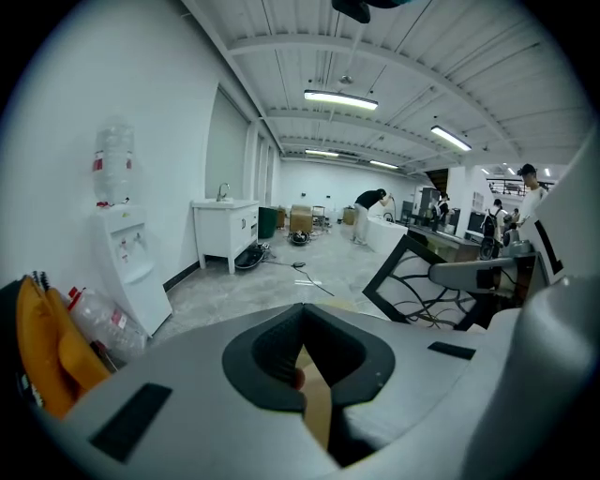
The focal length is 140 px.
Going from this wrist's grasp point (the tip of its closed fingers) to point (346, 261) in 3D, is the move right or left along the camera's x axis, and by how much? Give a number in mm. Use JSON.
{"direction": "right", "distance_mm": 726}

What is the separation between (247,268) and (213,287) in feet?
1.697

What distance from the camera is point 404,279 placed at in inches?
6.70

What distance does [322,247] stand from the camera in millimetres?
2821

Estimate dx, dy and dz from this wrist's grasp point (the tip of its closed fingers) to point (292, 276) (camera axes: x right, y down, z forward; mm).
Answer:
(-110, 417, 1559)

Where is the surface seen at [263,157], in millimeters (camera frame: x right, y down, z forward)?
(-1134, -2427, 3877)

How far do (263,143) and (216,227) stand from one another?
3.578m

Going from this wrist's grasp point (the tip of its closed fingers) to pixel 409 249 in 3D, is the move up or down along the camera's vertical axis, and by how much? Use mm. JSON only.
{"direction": "up", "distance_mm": 35}

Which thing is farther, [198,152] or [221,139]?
[221,139]

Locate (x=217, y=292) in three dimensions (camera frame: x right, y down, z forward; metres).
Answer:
(-0.822, 0.536, 1.212)

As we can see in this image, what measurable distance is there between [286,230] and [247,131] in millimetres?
2628

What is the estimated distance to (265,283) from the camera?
4.814 feet

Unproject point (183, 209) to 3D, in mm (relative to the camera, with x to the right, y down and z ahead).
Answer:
(-1233, -289, 1214)

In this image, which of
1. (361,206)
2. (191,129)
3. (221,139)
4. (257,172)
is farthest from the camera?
(257,172)

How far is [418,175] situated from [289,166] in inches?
228.46

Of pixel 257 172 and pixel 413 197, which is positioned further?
pixel 413 197

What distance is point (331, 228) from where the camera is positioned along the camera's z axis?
4.827 metres

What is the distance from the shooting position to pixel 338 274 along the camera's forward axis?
181.6 cm

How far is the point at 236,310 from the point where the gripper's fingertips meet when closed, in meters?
1.211

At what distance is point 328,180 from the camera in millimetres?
5380

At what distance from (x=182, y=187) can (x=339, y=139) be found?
4671 millimetres

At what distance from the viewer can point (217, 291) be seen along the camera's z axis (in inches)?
47.95

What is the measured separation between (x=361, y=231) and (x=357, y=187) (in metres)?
3.043

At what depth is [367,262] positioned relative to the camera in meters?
2.232

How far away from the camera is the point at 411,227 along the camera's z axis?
5.237ft

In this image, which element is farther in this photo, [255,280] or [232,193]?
[232,193]

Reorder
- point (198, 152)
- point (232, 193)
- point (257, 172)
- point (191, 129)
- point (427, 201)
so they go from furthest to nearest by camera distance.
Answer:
1. point (427, 201)
2. point (257, 172)
3. point (232, 193)
4. point (198, 152)
5. point (191, 129)
